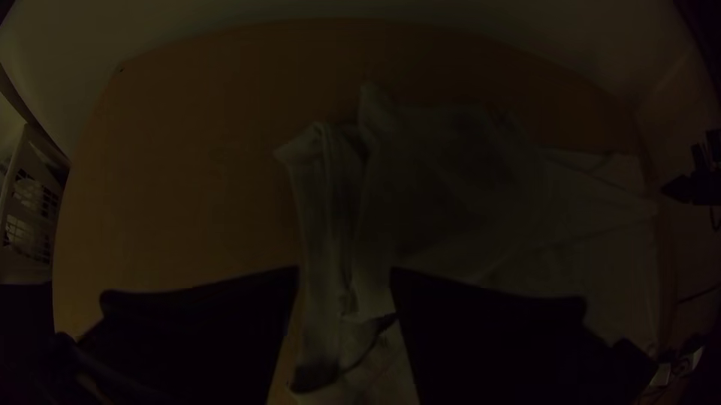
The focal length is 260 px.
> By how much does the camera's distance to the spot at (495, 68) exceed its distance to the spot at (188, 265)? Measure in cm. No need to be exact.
about 12 centimetres
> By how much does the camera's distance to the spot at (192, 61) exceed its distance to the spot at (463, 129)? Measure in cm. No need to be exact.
about 7 centimetres
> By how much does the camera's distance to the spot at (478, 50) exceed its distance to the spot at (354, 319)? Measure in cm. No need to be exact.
about 16 centimetres
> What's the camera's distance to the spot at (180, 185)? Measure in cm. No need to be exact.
about 19 centimetres
